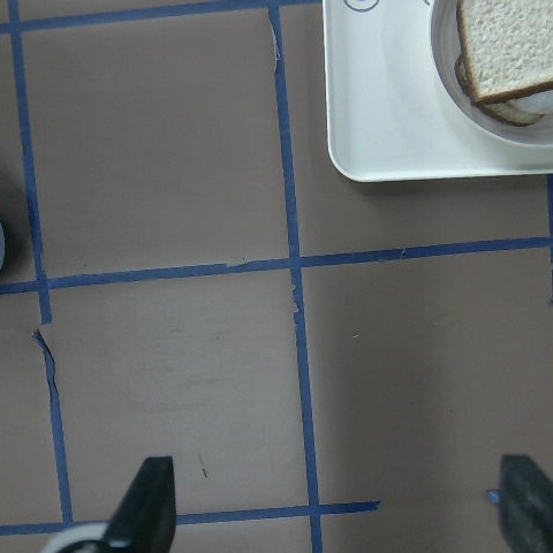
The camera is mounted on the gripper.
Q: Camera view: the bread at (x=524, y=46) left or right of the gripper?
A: Right.
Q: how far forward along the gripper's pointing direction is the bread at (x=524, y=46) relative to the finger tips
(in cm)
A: About 29.9 cm.
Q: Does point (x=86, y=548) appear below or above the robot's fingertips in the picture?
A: Below.
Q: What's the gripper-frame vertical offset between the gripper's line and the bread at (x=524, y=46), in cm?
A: Up 21.3 cm.
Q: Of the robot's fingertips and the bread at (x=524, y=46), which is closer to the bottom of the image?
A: The robot's fingertips.
